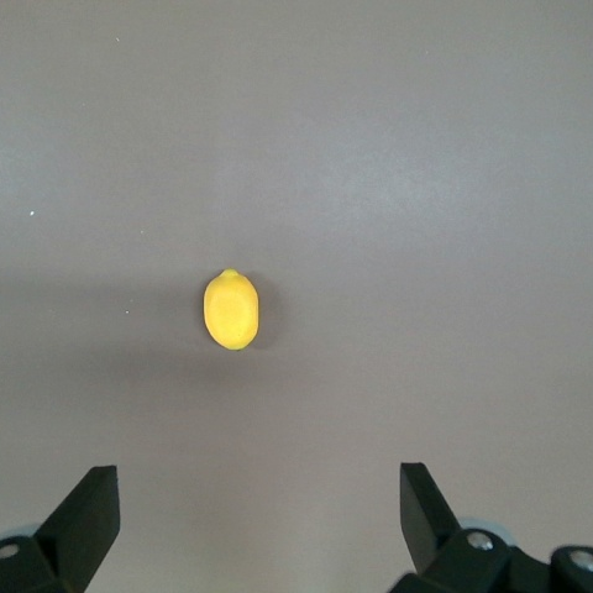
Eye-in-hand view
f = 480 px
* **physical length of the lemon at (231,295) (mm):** 89
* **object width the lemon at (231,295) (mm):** 58
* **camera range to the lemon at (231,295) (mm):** 518
